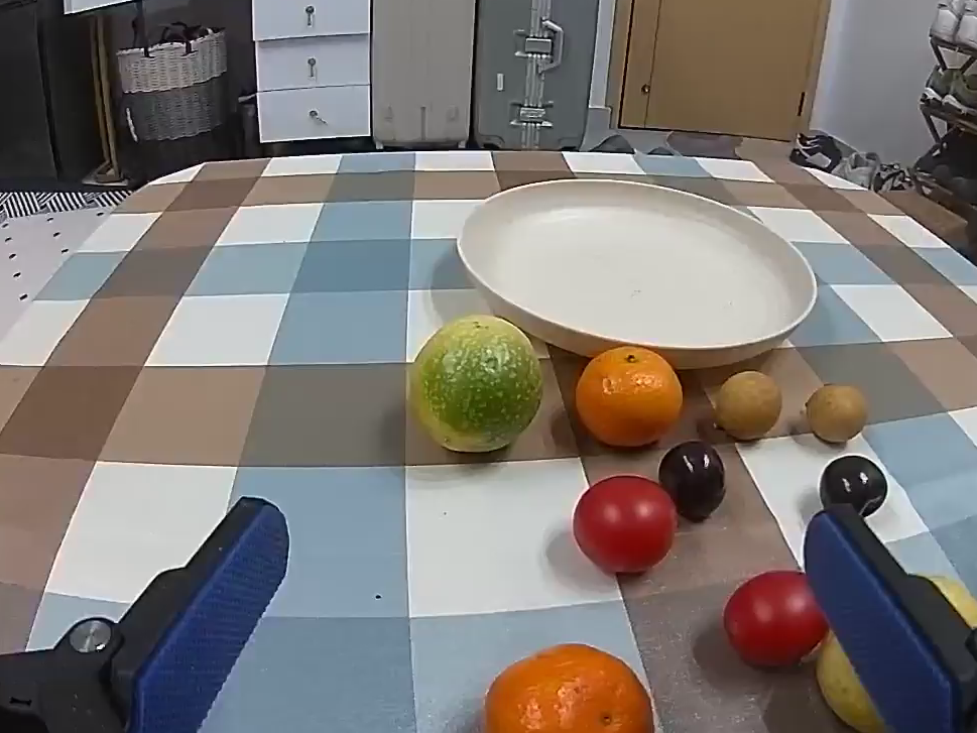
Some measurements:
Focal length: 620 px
Operator: Suppose the red fruit @ (625, 518) slid a tiny bit right within the picture. Would its on-screen distance from the large green fruit @ (474, 377) grow?
Robot: Yes
Operator: Claim one: the red fruit @ (625, 518) sits left of the large green fruit @ (474, 377). Claim two: the red fruit @ (625, 518) sits right of the large green fruit @ (474, 377). Which claim is false, the first claim or the second claim?
Robot: The first claim
Operator: For which would a laser rangefinder at the camera measure a longer light flight time: the small orange @ (570, 732) or the large green fruit @ (474, 377)?
Robot: The large green fruit
Operator: If pixel rows were numbered from the bottom of the photo upward, which of the red fruit @ (625, 518) or the large green fruit @ (474, 377) would sit on a higher-numbered row?
Robot: The large green fruit
Operator: If the two were slid sideways, each keeping its distance from the camera, until they overlapped in the picture, which of the small orange @ (570, 732) or the red fruit @ (625, 518) would be partly hidden?
Robot: The red fruit
Operator: Pushing a blind up over this picture from the bottom, which disappears first: the small orange @ (570, 732) or the large green fruit @ (474, 377)?
Robot: The small orange
